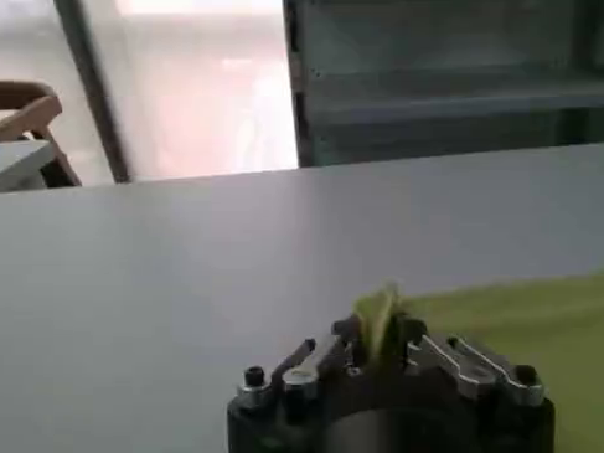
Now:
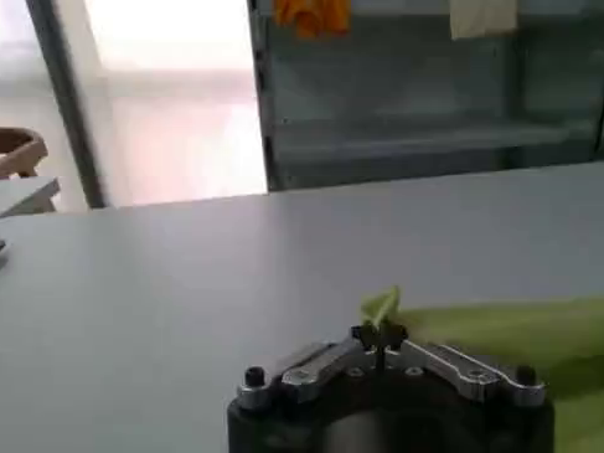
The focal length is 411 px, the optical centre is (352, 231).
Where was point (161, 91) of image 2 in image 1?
[182, 41]
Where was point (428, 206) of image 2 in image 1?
[521, 193]
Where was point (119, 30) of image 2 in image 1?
out of view
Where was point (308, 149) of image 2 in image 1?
[345, 108]
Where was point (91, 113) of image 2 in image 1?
[108, 66]
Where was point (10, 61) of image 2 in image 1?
[19, 6]
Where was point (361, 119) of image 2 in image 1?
[404, 74]
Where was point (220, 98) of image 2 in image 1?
[246, 49]
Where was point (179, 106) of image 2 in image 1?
[201, 58]
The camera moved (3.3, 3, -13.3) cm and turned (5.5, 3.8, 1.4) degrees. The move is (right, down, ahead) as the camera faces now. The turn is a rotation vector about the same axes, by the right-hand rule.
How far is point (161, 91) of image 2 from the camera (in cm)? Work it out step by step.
In image 1: (182, 41)
Lens distortion: small
Corrected for the turn = (182, 41) rotated by (-5.5, -3.8, -1.4) degrees = (152, 87)
Shift in x = 152 - 161 = -9 px, too small to triangulate
Estimated depth ≈ 151.0 cm
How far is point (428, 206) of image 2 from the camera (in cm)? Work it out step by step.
In image 1: (521, 193)
Lens distortion: small
Corrected for the turn = (521, 193) rotated by (-5.5, -3.8, -1.4) degrees = (489, 229)
Shift in x = 489 - 428 = 61 px
Pixels from centre = 489 - 352 = 137 px
Depth = (focal length × move right - pixels from centre × move ahead) / shift = (411 × 3.3 - 137 × (-13.3)) / 61 = (1356.3 - (-1822.1)) / 61 = 3178.4 / 61 = 52.1 cm
